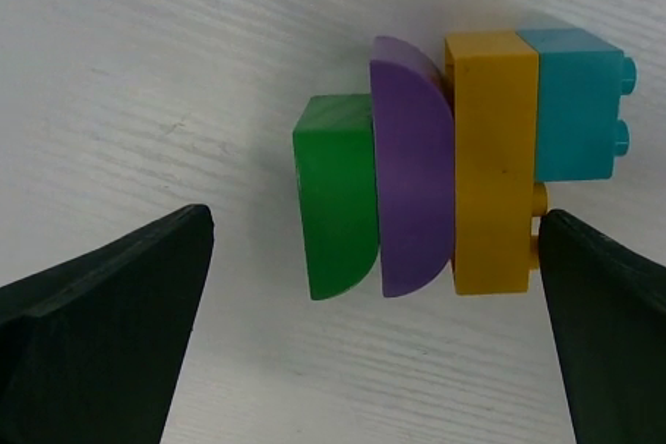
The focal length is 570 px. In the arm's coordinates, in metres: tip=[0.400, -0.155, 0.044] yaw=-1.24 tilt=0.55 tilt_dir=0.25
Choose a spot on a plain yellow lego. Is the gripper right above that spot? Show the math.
Plain yellow lego: pixel (491, 65)
Spot straight below the gripper: (371, 219)
Offset right in the picture ≈ 0.027 m
Offset up in the picture ≈ 0.042 m
Picture right, in the arm's axes = (cos(yaw), sin(yaw)) = (cos(-1.24), sin(-1.24)) = (0.325, -0.946)
Picture up, in the arm's axes = (-sin(yaw), cos(yaw)) = (0.946, 0.325)
Move = offset right × picture right + offset up × picture up = 0.027 × (0.325, -0.946) + 0.042 × (0.946, 0.325) = (0.049, -0.012) m
New position = tip + move = (0.400, -0.155) + (0.049, -0.012) = (0.449, -0.167) m
Length of the move = √(0.049² + (-0.012)²) = 0.050 m
Lined up (within 0.02 m)? 0.050 ≥ 0.02, so no
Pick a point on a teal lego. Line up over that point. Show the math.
Teal lego: pixel (584, 72)
Spot straight below the gripper: (371, 219)
Offset right in the picture ≈ 0.048 m
Offset up in the picture ≈ 0.041 m
Picture right, in the arm's axes = (cos(yaw), sin(yaw)) = (cos(-1.24), sin(-1.24)) = (0.325, -0.946)
Picture up, in the arm's axes = (-sin(yaw), cos(yaw)) = (0.946, 0.325)
Move = offset right × picture right + offset up × picture up = 0.048 × (0.325, -0.946) + 0.041 × (0.946, 0.325) = (0.054, -0.032) m
New position = tip + move = (0.400, -0.155) + (0.054, -0.032) = (0.454, -0.187) m
Length of the move = √(0.054² + (-0.032)²) = 0.063 m
Lined up to begin with (within 0.02 m)? 0.063 ≥ 0.02, so no
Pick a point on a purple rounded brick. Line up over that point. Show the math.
Purple rounded brick: pixel (413, 119)
Spot straight below the gripper: (371, 219)
Offset right in the picture ≈ 0.010 m
Offset up in the picture ≈ 0.029 m
Picture right, in the arm's axes = (cos(yaw), sin(yaw)) = (cos(-1.24), sin(-1.24)) = (0.325, -0.946)
Picture up, in the arm's axes = (-sin(yaw), cos(yaw)) = (0.946, 0.325)
Move = offset right × picture right + offset up × picture up = 0.010 × (0.325, -0.946) + 0.029 × (0.946, 0.325) = (0.031, 0.000) m
New position = tip + move = (0.400, -0.155) + (0.031, 0.000) = (0.431, -0.155) m
Length of the move = √(0.031² + 0.000²) = 0.031 m
Lined up to begin with (within 0.02 m)? 0.031 ≥ 0.02, so no
